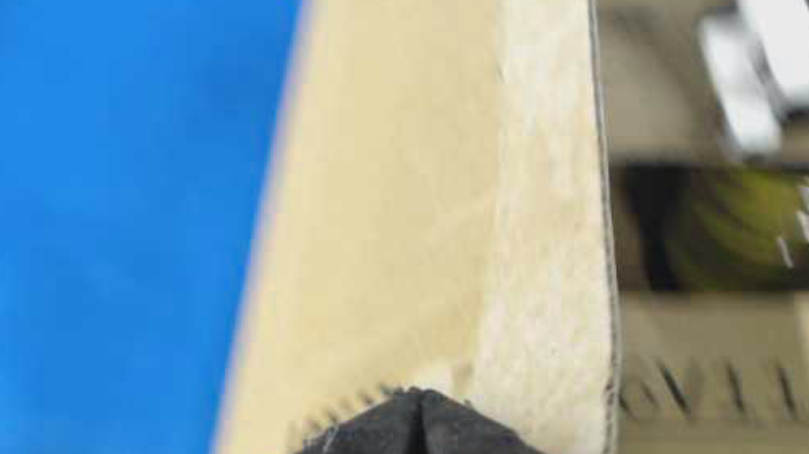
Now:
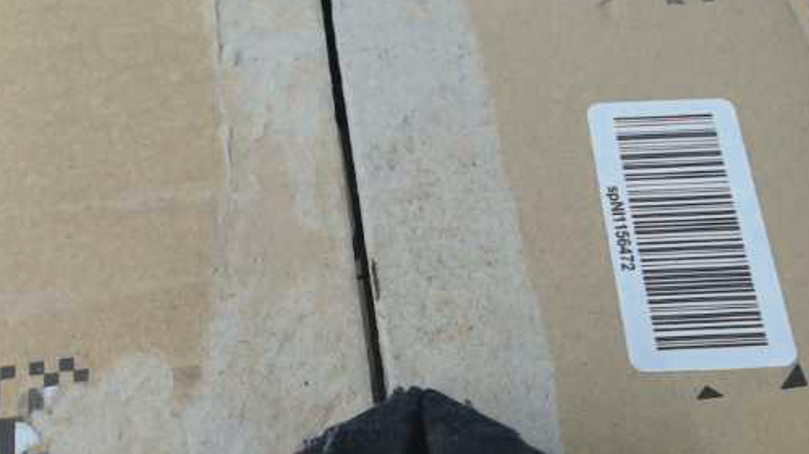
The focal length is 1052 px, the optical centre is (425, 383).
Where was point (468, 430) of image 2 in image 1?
on the gripper
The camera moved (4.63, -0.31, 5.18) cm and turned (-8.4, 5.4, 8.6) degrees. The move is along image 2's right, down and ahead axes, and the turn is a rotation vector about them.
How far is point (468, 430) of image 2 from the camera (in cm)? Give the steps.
In image 1: it moves with the camera, so can't triangulate
Depth by eye: about 13.8 cm
